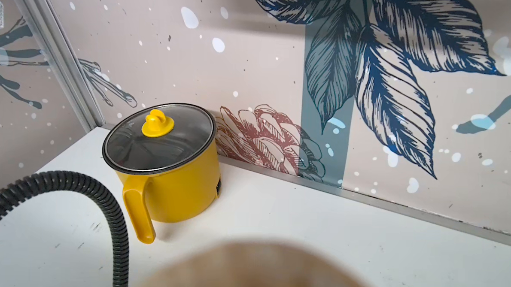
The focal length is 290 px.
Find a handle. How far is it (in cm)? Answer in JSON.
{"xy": [137, 182], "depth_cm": 39.0}
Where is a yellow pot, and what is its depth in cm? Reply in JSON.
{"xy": [160, 146], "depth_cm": 42.3}
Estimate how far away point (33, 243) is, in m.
0.48
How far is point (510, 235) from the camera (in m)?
0.45
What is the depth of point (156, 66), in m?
0.57
